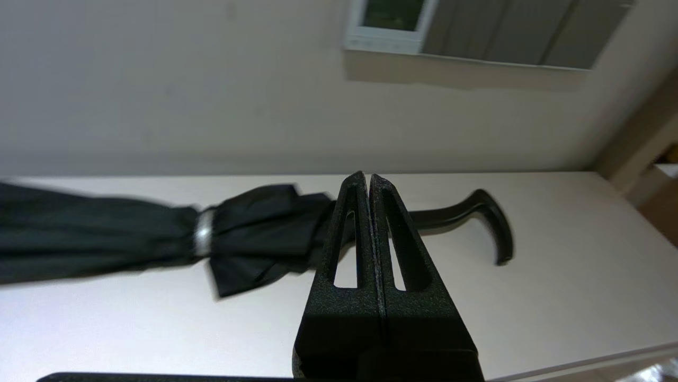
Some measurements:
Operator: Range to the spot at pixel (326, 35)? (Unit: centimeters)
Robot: 36.5 centimeters
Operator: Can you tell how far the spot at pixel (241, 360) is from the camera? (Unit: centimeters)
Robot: 29.3 centimeters
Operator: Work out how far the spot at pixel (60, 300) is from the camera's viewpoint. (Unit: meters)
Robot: 0.301 meters
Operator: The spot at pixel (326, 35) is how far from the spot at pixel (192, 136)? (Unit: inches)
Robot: 7.9 inches
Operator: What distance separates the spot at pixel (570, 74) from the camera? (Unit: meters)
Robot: 0.465 meters
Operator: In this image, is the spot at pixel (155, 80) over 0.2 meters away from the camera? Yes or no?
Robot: Yes
